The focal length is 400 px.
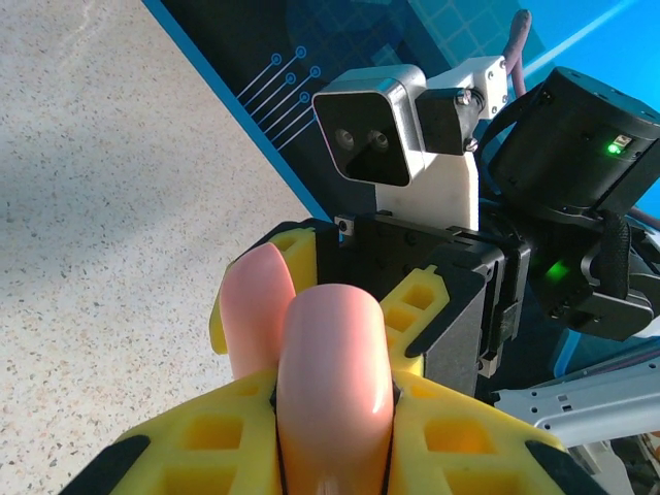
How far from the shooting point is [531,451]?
2.48 inches

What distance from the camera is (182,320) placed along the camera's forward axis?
0.362 m

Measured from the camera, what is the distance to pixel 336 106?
0.161 metres

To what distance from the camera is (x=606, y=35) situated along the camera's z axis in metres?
0.518

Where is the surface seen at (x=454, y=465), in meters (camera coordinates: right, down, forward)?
(0.019, 0.033, 0.060)

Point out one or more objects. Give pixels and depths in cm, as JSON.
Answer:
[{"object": "lid", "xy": [258, 299], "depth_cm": 8.9}]

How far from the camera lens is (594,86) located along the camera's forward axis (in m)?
0.185

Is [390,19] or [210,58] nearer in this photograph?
[390,19]

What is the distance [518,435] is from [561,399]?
414mm

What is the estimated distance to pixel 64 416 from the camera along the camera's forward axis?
25.4 cm

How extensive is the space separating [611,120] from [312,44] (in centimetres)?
53.8

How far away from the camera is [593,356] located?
2.349ft

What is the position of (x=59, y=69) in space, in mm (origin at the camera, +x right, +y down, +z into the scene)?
(-271, -177, 397)

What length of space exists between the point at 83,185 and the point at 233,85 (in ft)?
1.300

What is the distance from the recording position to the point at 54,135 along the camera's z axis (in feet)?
1.159

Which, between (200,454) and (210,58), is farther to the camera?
(210,58)

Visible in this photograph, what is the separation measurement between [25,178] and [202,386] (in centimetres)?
21.9

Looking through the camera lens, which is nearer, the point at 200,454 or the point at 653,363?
the point at 200,454
